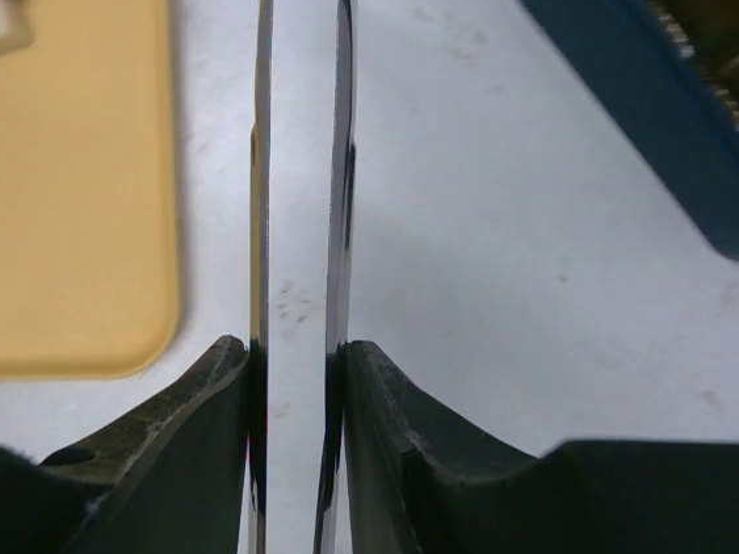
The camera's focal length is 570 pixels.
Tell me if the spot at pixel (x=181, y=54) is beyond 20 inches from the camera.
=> No.
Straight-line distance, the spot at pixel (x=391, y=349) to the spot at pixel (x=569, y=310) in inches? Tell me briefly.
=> I'd say 3.4 inches.
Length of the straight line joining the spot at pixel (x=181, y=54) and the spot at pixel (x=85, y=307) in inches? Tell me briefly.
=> I'd say 4.9 inches.
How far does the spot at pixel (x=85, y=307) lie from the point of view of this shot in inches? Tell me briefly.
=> The camera is 10.0 inches from the spot at pixel (x=85, y=307).
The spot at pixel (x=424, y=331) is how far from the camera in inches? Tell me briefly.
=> It's 10.8 inches away.
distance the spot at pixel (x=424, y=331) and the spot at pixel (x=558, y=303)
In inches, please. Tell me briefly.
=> Around 2.5 inches.
